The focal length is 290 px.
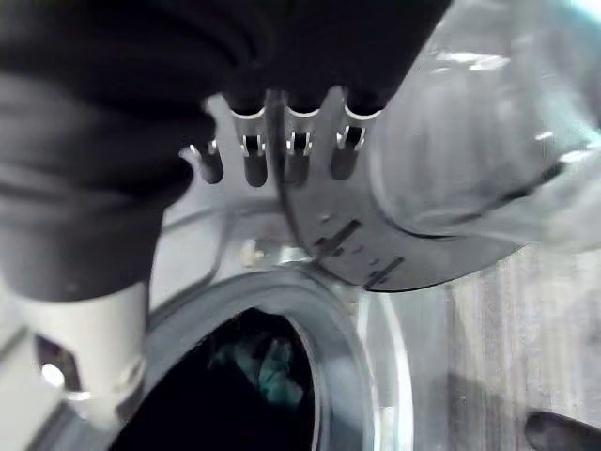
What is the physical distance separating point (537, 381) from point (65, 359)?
2.691ft

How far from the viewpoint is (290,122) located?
0.422 feet

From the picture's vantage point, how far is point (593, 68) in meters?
0.20

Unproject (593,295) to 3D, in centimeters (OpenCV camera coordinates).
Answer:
(63.8, 11.3, 62.1)

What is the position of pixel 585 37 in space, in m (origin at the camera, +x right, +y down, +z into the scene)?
(0.201, -0.142, 0.198)

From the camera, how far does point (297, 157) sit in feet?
0.48

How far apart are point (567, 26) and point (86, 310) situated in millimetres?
318

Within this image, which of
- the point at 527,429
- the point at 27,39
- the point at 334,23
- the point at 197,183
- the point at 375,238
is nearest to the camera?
the point at 27,39

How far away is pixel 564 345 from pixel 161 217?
837 millimetres

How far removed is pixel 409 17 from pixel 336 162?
87mm

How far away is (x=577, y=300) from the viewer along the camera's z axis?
24.68 inches

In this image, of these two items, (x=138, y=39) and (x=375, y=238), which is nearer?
(x=138, y=39)

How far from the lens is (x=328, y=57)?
0.07 metres

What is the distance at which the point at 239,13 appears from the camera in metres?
0.05

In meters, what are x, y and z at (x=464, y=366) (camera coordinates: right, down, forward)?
(0.371, 0.271, 0.643)

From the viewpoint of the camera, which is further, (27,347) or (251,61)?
(27,347)

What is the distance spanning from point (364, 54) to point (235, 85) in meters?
0.03

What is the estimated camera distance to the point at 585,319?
614 mm

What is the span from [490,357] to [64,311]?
2.580 ft

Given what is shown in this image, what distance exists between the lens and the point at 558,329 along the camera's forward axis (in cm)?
62.3

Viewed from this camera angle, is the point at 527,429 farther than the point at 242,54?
Yes

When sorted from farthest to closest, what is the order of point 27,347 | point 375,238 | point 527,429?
point 527,429 → point 375,238 → point 27,347

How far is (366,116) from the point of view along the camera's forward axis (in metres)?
0.12
